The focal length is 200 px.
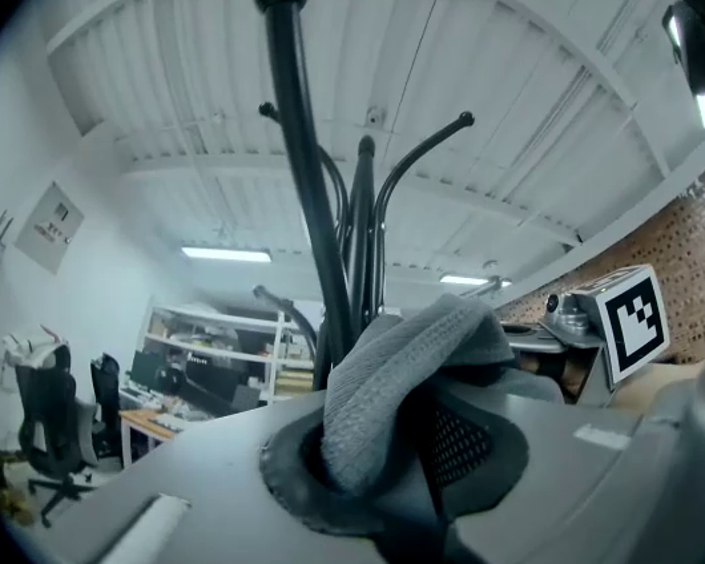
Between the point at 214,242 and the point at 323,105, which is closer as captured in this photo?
the point at 323,105

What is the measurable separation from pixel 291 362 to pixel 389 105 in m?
2.441

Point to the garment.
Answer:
[389,385]

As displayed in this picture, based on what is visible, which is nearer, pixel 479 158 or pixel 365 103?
pixel 365 103

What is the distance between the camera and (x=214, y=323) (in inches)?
124.81

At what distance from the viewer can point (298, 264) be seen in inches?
107.18

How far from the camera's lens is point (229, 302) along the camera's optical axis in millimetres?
3745

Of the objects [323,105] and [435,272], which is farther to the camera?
[435,272]

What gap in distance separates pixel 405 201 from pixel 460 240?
94.8 cm

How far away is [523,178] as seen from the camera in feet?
4.133

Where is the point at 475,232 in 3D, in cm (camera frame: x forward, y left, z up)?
(199.5, -140.2, 57.7)

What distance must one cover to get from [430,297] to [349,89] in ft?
9.908

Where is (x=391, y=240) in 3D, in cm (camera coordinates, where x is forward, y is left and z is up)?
(231.5, -46.1, 50.1)

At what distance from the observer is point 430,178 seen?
1492 mm

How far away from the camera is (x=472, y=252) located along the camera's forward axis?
7.690 ft

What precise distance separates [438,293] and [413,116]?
2739 mm

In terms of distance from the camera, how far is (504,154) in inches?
44.39

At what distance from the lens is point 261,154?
4.627ft
